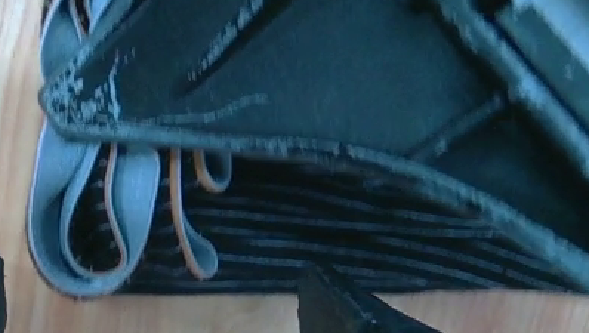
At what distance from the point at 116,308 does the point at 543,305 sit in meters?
0.14

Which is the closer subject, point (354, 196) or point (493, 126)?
point (493, 126)

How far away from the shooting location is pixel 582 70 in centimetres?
9.4

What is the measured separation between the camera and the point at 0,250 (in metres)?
0.16

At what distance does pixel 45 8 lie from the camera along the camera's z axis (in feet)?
0.52

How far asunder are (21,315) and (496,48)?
0.14 m

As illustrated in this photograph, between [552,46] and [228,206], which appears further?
[228,206]

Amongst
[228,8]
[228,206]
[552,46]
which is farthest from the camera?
[228,206]

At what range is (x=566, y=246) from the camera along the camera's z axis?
9.6 centimetres

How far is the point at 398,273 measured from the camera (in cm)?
19.5

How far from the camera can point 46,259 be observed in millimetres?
149

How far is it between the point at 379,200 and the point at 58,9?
10.2 cm

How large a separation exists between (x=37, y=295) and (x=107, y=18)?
0.08 m

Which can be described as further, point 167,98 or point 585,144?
point 167,98

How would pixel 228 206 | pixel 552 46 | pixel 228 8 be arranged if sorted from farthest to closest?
pixel 228 206 → pixel 228 8 → pixel 552 46

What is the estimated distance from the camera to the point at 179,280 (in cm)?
17.6

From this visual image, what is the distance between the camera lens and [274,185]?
0.587 feet

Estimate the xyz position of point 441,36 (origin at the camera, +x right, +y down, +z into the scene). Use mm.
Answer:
(23, -21, 110)

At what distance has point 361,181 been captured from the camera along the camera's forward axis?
0.607 ft

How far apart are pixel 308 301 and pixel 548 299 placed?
0.12 metres

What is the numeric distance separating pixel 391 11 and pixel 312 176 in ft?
0.25

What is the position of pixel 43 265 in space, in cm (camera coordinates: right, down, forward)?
(-6.2, 2.5, 14.9)

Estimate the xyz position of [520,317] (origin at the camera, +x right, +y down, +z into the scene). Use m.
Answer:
(0.073, 0.050, 0.224)
